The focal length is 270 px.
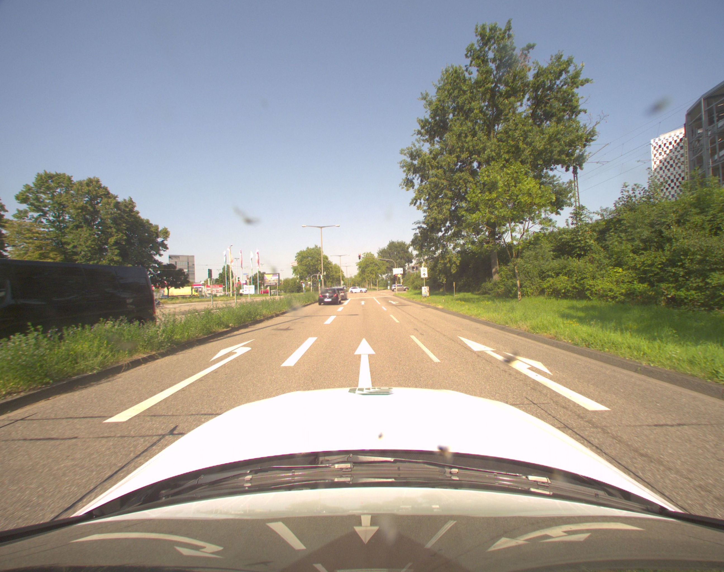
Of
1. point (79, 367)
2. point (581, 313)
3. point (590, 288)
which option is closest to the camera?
point (79, 367)

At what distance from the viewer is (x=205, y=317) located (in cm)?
879

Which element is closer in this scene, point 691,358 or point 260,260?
point 691,358

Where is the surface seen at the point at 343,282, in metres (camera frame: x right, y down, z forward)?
(-6.83, -0.59, 77.34)

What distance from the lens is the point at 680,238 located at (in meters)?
10.1

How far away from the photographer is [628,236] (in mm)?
15109

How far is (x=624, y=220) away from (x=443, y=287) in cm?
2033

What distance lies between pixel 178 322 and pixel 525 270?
2096 cm

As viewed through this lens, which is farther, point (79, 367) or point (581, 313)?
point (581, 313)

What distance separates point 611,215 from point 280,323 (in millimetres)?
19815

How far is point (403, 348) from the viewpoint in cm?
647

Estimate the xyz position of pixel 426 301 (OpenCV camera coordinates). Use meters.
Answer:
(4.64, 1.35, 21.18)

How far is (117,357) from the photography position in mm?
5247

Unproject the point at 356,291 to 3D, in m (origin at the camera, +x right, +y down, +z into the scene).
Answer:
(-2.49, 1.58, 63.74)

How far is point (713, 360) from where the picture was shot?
405cm

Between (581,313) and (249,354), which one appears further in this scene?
(581,313)

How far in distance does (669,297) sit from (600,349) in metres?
7.51

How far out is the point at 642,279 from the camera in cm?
1122

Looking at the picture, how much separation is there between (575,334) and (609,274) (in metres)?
9.56

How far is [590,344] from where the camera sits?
19.0ft

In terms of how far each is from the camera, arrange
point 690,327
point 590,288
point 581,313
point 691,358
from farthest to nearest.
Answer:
point 590,288
point 581,313
point 690,327
point 691,358

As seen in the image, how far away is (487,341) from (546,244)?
1621 centimetres

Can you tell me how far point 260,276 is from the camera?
78952 millimetres
